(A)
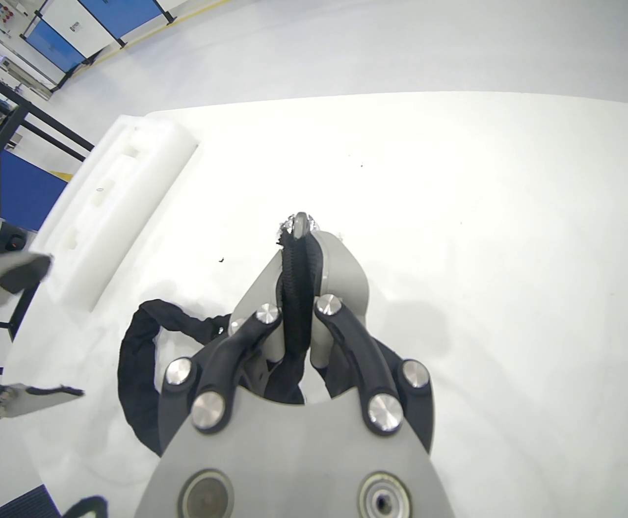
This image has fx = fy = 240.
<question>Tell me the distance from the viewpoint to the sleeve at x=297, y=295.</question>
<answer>The sleeve at x=297, y=295 is at a depth of 10.6 centimeters.</answer>
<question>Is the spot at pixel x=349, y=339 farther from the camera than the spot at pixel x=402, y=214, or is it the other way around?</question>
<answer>Depth comparison of the spot at pixel x=349, y=339 and the spot at pixel x=402, y=214: the farther is the spot at pixel x=402, y=214.</answer>
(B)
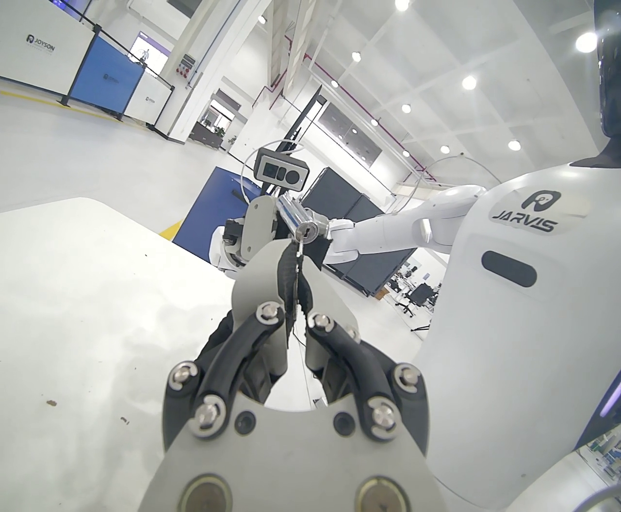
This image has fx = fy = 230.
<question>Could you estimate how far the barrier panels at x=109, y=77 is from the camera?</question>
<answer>The z-distance from the camera to the barrier panels at x=109, y=77 is 328.1 centimeters.</answer>
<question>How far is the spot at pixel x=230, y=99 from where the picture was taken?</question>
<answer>The distance from the camera to the spot at pixel x=230, y=99 is 619.9 centimeters.</answer>
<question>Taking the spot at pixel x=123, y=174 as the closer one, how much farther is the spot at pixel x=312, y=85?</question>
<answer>Depth-wise, the spot at pixel x=312, y=85 exceeds the spot at pixel x=123, y=174 by 385.2 centimeters.</answer>
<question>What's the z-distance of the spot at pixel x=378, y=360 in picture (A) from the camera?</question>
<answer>Along the camera's viewing axis, the spot at pixel x=378, y=360 in picture (A) is 7.0 centimeters out.</answer>
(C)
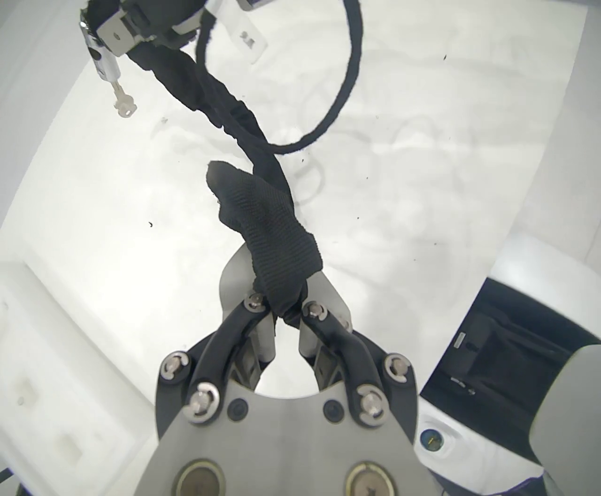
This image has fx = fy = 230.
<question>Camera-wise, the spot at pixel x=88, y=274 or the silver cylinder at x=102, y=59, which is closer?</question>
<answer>Of the spot at pixel x=88, y=274 and the silver cylinder at x=102, y=59, the lower depth value goes to the silver cylinder at x=102, y=59.</answer>
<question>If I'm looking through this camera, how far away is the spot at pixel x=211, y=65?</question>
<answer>The distance between the lens and the spot at pixel x=211, y=65 is 27.7 centimeters.</answer>
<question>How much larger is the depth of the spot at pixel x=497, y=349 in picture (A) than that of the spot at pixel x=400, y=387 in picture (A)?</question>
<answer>The spot at pixel x=497, y=349 in picture (A) is farther from the camera than the spot at pixel x=400, y=387 in picture (A) by 8.2 centimeters.</answer>
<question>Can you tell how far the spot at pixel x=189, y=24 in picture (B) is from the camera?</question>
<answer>Along the camera's viewing axis, the spot at pixel x=189, y=24 in picture (B) is 389.2 centimeters out.</answer>
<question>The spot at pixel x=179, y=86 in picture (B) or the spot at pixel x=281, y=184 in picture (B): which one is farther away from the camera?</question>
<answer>Comparing the spot at pixel x=281, y=184 in picture (B) and the spot at pixel x=179, y=86 in picture (B), the more distant object is the spot at pixel x=179, y=86 in picture (B).</answer>
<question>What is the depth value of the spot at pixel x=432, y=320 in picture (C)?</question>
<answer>The distance from the camera to the spot at pixel x=432, y=320 in picture (C) is 23.0 centimeters.</answer>
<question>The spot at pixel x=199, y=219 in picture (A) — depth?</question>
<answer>Looking through the camera, the spot at pixel x=199, y=219 in picture (A) is about 30.6 centimeters away.</answer>
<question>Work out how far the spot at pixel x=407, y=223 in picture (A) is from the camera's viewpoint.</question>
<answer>Looking through the camera, the spot at pixel x=407, y=223 in picture (A) is about 20.2 centimeters away.</answer>
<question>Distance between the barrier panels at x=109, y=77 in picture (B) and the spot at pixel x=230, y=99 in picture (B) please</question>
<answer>The straight-line distance between the barrier panels at x=109, y=77 in picture (B) and the spot at pixel x=230, y=99 in picture (B) is 349.3 centimeters.</answer>
